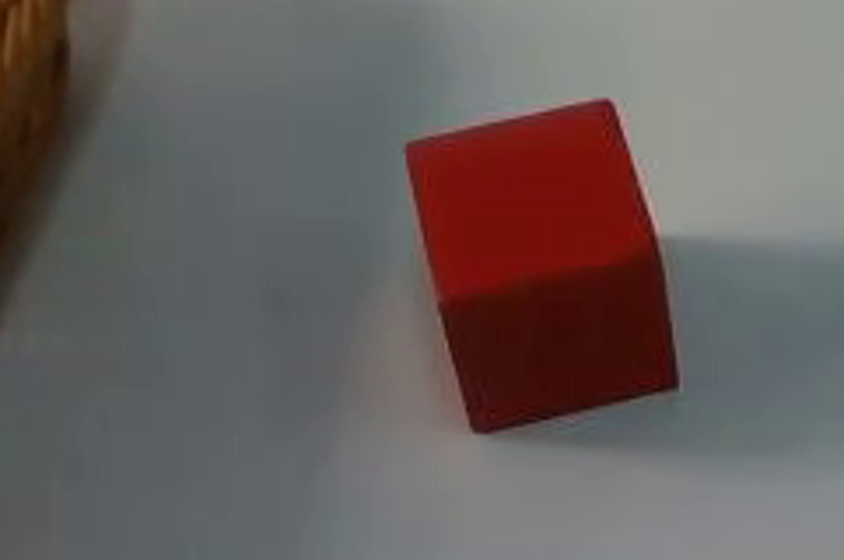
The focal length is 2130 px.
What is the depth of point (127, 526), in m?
0.481
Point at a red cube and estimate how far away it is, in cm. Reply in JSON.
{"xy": [527, 201], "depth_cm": 47.0}
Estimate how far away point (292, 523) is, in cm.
47.9
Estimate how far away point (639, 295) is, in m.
0.468
